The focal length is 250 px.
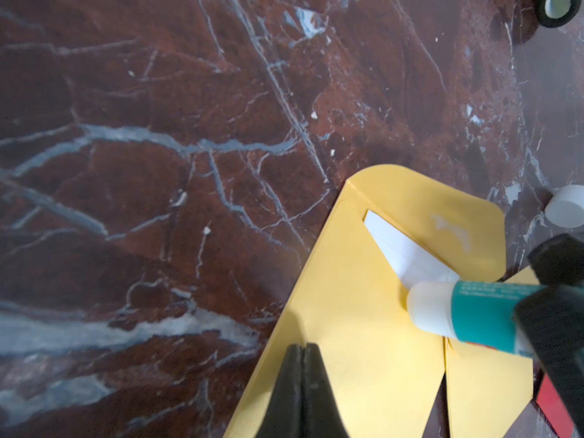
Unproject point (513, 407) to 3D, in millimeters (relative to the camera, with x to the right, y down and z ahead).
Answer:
(164, 131, 175)

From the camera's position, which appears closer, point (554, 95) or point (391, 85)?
point (391, 85)

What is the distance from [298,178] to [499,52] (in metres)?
0.165

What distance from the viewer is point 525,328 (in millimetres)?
69

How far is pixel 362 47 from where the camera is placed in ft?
0.348

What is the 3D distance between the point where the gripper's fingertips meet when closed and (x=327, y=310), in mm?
19

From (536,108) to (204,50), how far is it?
9.11 inches

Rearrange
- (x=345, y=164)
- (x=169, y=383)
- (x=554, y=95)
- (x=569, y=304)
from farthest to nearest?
(x=554, y=95) → (x=345, y=164) → (x=169, y=383) → (x=569, y=304)

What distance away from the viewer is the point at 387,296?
0.115 metres

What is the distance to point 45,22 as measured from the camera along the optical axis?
0.214ft

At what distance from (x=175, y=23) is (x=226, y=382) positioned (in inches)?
4.41

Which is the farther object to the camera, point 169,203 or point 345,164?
point 345,164

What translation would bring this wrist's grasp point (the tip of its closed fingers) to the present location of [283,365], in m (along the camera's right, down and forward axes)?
(-0.007, -0.004, -0.013)

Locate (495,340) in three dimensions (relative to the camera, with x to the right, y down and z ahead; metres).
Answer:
(0.071, 0.040, 0.082)

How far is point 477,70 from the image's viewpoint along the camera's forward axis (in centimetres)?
14.2

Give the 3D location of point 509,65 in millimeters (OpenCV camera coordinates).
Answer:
(145, -95, 157)

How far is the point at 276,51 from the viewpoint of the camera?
9.0 cm

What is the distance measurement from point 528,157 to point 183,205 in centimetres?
23.2

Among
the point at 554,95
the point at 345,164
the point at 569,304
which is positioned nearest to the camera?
the point at 569,304

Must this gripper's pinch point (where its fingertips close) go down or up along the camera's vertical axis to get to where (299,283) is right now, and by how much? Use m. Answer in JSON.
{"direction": "up", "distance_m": 0.026}

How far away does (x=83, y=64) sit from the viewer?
0.225 feet

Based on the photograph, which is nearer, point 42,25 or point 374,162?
point 42,25

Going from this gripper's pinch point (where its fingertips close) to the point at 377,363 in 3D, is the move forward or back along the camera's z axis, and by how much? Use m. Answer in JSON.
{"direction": "forward", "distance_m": 0.019}

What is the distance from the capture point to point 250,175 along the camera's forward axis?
8.9cm

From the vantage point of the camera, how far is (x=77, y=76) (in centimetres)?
6.8

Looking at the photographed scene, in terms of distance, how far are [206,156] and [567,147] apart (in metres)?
0.294

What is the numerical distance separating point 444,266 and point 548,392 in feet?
0.601
